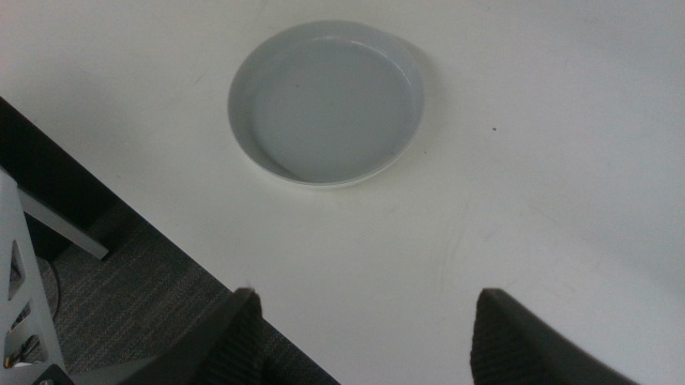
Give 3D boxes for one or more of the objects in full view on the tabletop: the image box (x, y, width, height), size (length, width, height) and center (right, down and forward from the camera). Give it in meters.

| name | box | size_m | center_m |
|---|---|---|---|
| gray round plate | [228, 21, 196, 164] | [0.177, 0.171, 0.023] | [-0.014, -0.088, 0.460] |

